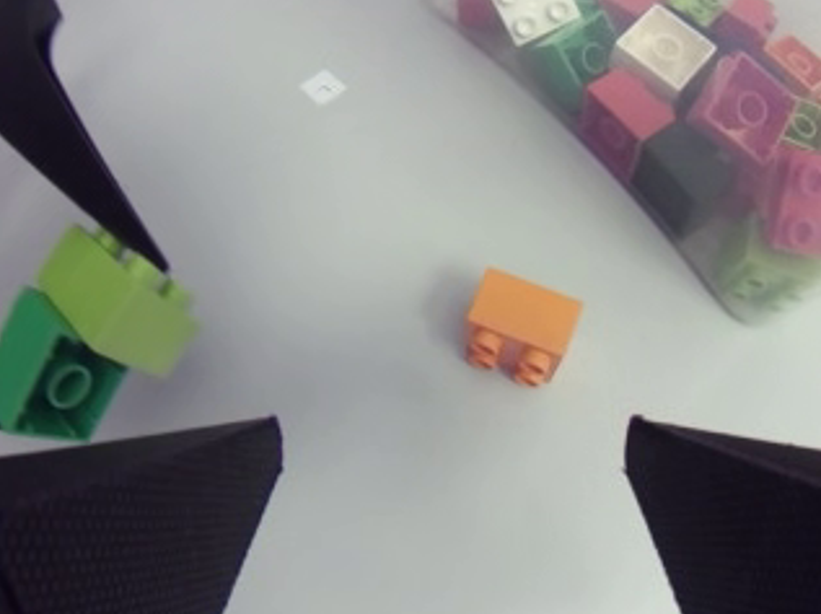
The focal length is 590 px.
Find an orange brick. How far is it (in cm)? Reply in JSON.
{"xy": [521, 314], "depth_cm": 17.6}
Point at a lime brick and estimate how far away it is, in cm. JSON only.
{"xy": [125, 307], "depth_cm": 11.6}
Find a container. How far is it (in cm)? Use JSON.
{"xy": [804, 24], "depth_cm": 10.2}
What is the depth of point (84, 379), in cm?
12.5
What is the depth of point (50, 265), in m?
0.12
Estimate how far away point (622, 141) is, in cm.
20.8
